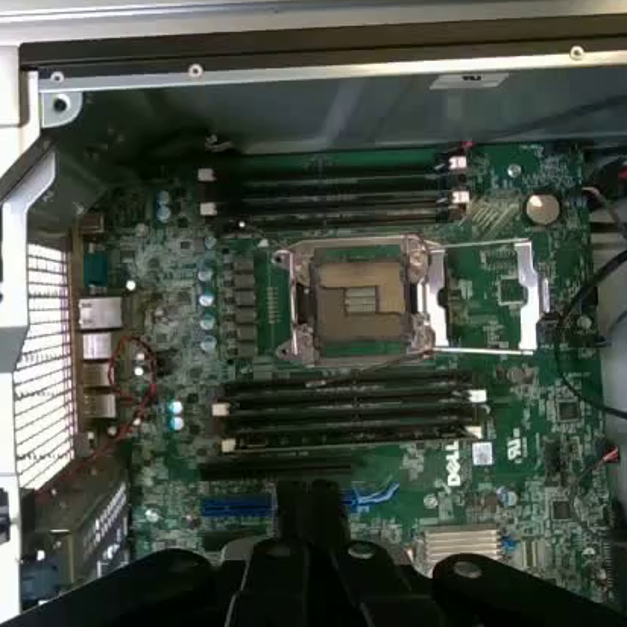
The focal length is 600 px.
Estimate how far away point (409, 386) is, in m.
0.352
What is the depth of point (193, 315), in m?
0.359
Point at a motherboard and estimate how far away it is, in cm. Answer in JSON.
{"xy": [336, 316], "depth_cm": 35.7}
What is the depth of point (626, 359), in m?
0.370
